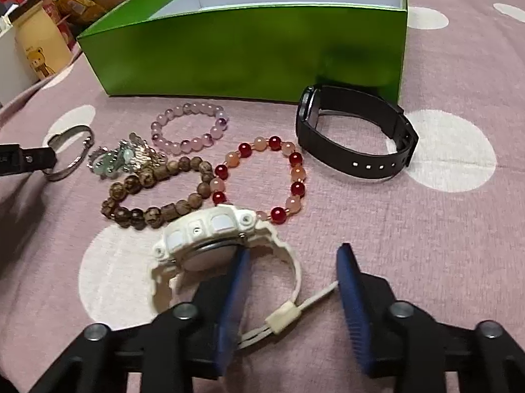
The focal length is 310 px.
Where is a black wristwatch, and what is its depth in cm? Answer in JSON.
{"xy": [318, 99], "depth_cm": 18.1}
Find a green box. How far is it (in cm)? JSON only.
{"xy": [266, 25], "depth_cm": 16.3}
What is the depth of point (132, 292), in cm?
13.6
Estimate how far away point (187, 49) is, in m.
0.19
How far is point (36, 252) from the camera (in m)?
0.16
